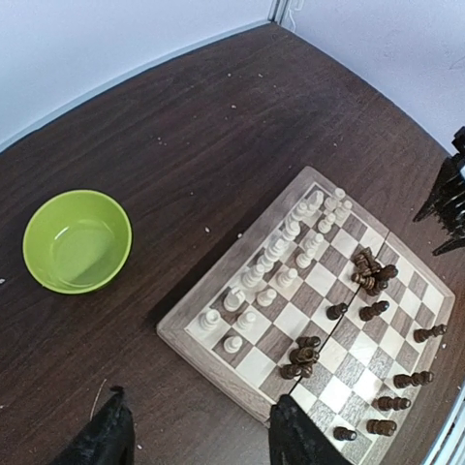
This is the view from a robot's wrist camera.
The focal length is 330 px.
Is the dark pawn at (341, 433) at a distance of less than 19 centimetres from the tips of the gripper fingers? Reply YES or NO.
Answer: NO
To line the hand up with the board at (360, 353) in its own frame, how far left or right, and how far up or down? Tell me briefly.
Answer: Move the gripper 17.4 centimetres right and 15.3 centimetres down.
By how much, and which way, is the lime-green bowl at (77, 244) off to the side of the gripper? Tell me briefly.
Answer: 13.9 centimetres left.
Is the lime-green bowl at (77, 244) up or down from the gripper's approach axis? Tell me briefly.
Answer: Go down.
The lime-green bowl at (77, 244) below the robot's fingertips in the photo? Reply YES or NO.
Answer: NO.
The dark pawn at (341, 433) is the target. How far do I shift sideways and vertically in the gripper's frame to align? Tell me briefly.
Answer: Move the gripper 14.0 centimetres right and 19.7 centimetres down.
